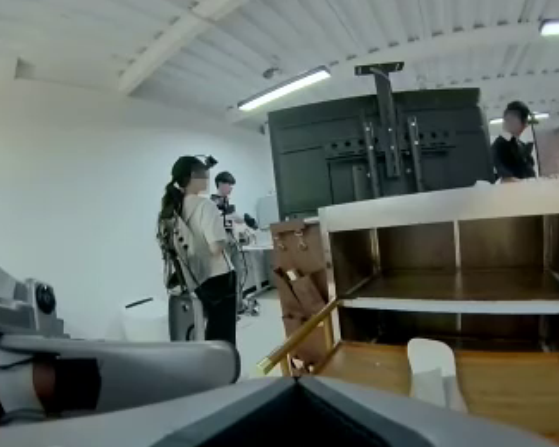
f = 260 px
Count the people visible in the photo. Three people
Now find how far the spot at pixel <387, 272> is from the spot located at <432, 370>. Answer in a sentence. It's about 26.0 inches.
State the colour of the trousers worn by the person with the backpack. The trousers are black.
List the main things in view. People, a large screen seen from behind, a shelf unit, a backpack, ceiling lights
